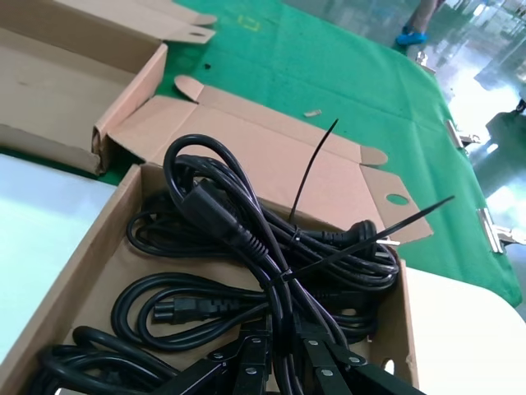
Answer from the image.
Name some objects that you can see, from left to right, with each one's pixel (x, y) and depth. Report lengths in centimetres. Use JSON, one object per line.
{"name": "open cardboard box", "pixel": [64, 64], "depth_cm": 37.9}
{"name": "open cardboard box", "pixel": [104, 262], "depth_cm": 24.8}
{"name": "green cloth", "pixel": [289, 61], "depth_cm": 56.2}
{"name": "metal clip", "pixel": [421, 58], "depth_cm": 76.9}
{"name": "metal clip", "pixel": [456, 140], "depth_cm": 58.5}
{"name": "metal clip", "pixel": [486, 221], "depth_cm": 47.0}

